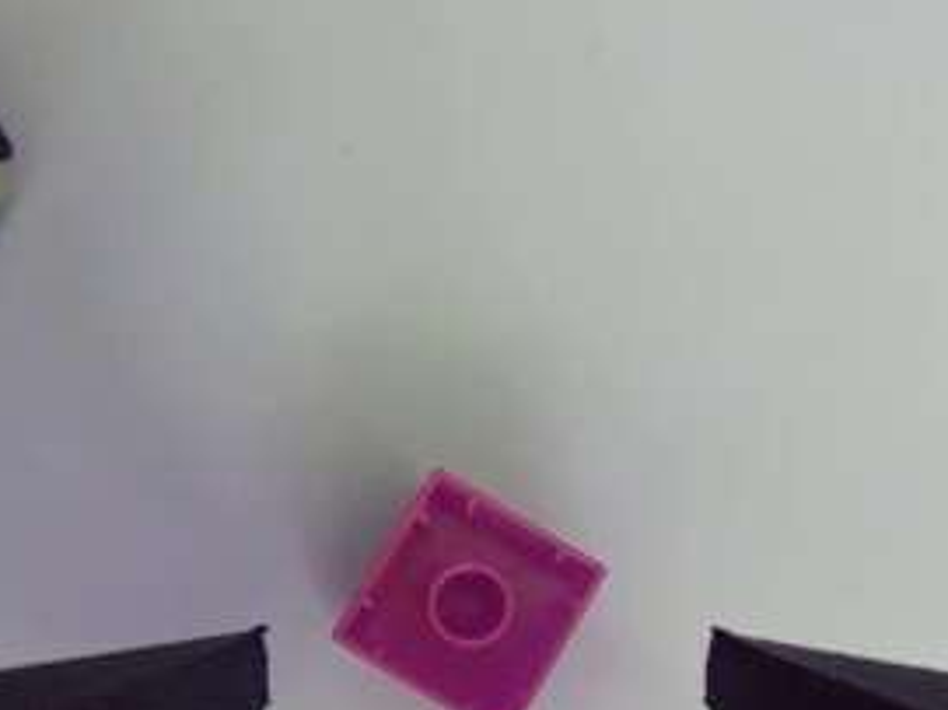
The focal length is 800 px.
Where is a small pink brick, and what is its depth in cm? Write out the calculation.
Pixel: (470, 603)
Edge pixels: (385, 553), (559, 657)
Size in pixels = √((559 - 385)² + (657 - 553)²) = 203 px
Physical size ≈ 3.1 cm
Depth = focal length × physical size / size in pixels = 800 × 3.1 / 203 = 12.2 cm
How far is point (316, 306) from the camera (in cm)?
15.2
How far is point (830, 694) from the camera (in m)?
0.080
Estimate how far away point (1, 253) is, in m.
0.151
